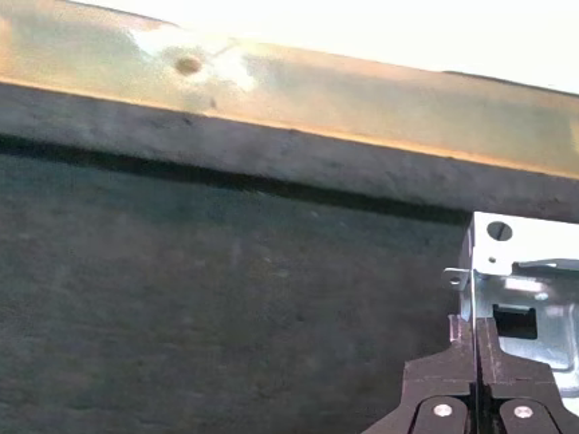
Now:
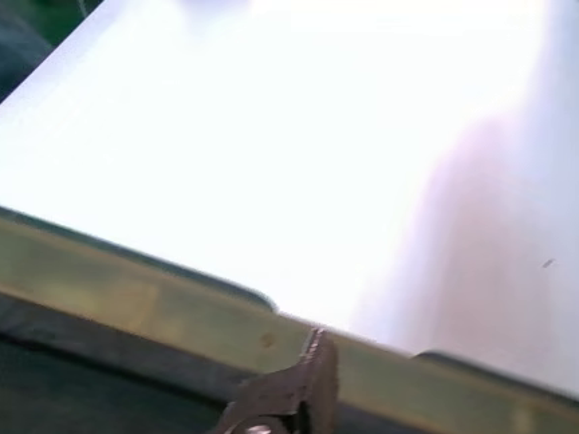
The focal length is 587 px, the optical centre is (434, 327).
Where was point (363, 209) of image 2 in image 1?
out of view
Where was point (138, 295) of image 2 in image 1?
out of view
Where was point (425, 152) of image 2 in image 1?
out of view
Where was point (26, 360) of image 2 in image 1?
out of view
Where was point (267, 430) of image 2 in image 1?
on the gripper
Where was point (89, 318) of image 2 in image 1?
out of view
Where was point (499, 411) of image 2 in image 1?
[547, 127]
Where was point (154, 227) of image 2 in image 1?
out of view
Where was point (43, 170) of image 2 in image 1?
out of view
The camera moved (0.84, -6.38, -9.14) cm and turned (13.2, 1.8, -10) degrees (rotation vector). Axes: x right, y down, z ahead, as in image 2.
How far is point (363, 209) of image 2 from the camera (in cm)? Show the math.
Same point in image 1: out of view, so can't triangulate
Estimated depth ≈ 46.3 cm
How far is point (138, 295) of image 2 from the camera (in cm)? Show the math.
Same point in image 1: out of view, so can't triangulate
Estimated depth ≈ 29.9 cm
